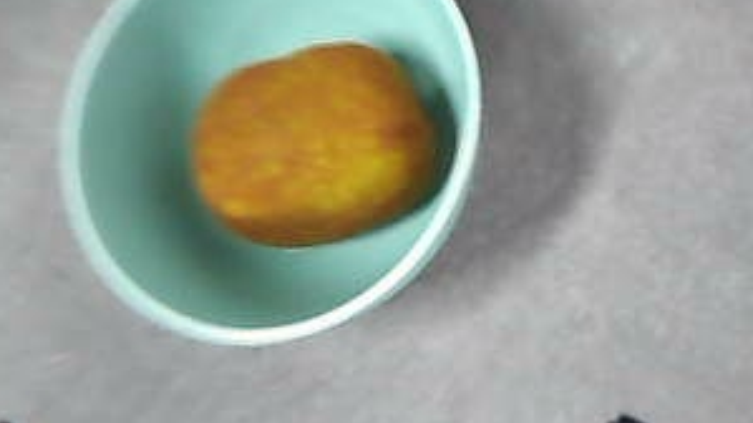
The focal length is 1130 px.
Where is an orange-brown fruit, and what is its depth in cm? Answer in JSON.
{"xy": [311, 139], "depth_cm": 31.2}
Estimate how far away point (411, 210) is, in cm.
32.9
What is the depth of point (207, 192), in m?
0.32
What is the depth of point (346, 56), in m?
0.32
